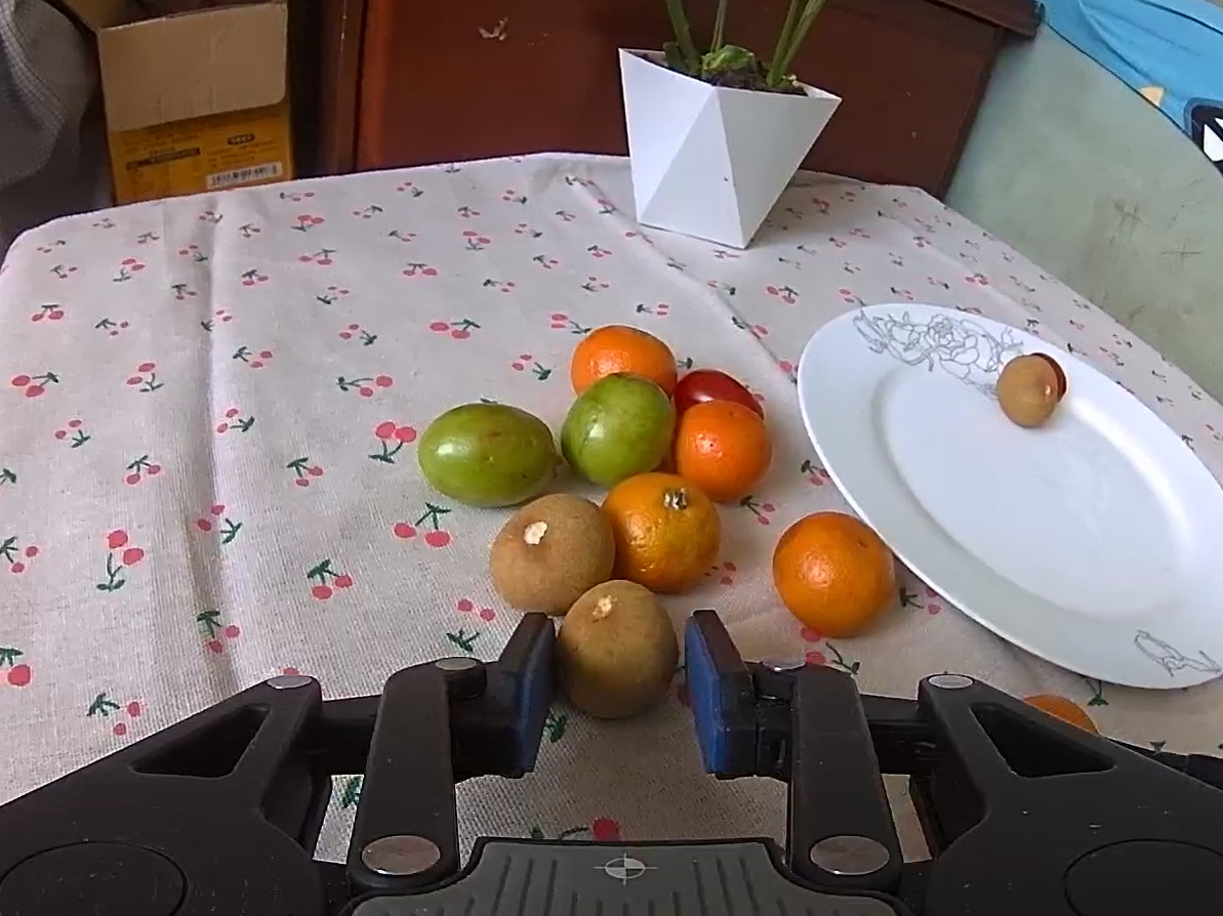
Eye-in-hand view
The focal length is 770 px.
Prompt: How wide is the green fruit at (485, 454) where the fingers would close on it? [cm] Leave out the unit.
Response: 3.6

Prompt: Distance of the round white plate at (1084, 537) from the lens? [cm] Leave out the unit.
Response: 23.7

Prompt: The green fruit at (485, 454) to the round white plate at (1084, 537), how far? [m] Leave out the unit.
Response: 0.206

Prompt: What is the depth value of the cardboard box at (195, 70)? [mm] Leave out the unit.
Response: 374

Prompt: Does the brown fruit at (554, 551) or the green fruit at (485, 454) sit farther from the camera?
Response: green fruit

